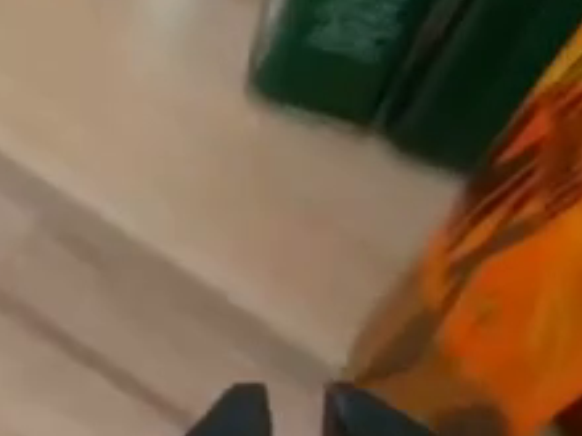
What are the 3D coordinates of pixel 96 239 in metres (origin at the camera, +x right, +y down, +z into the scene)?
(-0.040, 0.004, 0.171)

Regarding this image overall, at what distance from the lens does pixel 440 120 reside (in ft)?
0.640

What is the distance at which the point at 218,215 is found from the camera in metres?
0.176

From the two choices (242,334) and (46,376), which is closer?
(242,334)

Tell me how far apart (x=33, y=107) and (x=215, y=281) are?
0.181ft

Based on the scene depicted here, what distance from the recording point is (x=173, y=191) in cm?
17.6

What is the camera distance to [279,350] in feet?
0.543

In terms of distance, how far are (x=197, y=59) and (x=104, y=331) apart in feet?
0.491

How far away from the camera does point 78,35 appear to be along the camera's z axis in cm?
19.8

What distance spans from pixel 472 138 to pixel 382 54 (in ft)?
0.094

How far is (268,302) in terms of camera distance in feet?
0.545

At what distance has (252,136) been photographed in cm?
19.4

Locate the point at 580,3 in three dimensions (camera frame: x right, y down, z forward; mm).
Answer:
(55, -41, 171)

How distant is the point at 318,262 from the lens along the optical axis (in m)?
0.177

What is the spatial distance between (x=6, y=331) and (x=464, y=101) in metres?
0.196

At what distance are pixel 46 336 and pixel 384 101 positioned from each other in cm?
17.5

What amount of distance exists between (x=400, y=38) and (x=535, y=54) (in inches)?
1.07

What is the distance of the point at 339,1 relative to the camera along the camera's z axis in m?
0.181

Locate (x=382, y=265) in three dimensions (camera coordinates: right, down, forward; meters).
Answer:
(0.019, 0.010, 0.182)
